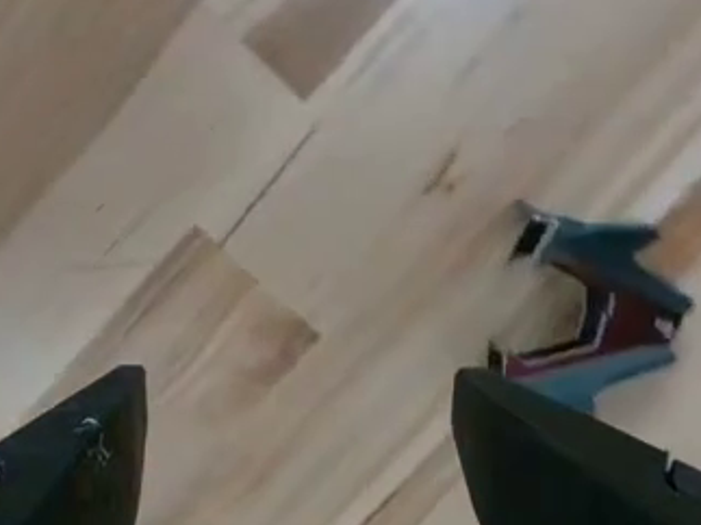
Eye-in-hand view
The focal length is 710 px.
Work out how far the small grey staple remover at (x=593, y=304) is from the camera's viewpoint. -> About 18.3 centimetres from the camera.
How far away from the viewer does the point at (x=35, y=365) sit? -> That's 16.8 centimetres.
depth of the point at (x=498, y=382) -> I'd estimate 9.9 centimetres.
